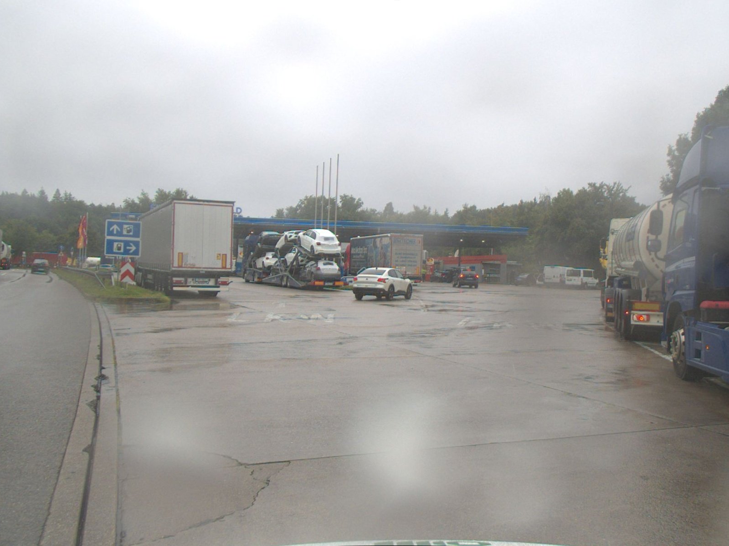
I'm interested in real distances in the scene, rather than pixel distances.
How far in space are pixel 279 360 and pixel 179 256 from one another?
20.4 meters

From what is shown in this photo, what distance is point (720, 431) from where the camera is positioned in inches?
282

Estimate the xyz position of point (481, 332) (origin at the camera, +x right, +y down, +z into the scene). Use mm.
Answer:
(2803, 1369, 17473)

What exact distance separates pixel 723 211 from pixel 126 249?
91.8 feet

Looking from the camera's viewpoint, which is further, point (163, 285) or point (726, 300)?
point (163, 285)

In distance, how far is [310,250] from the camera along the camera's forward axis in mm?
46416

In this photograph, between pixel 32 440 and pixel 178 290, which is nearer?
pixel 32 440

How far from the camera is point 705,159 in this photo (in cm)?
1023

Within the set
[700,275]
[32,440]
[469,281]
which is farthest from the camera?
[469,281]

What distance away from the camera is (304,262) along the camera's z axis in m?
48.1

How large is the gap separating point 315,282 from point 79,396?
36.6 meters

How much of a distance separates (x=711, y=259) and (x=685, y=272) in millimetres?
489

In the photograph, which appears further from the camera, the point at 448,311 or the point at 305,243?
the point at 305,243

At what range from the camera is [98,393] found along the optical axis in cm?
860

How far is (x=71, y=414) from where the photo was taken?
24.4 feet

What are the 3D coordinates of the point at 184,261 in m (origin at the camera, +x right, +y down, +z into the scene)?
(-7.53, -0.44, 31.10)

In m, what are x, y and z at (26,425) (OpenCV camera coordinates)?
(-3.06, 1.32, 6.81)

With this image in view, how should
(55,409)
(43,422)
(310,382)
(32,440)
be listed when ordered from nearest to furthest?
1. (32,440)
2. (43,422)
3. (55,409)
4. (310,382)

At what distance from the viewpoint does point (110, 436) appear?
649 cm

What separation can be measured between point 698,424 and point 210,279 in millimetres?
26217

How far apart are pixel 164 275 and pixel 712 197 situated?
2425 centimetres

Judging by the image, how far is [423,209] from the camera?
55.2 metres

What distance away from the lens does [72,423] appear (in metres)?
7.00
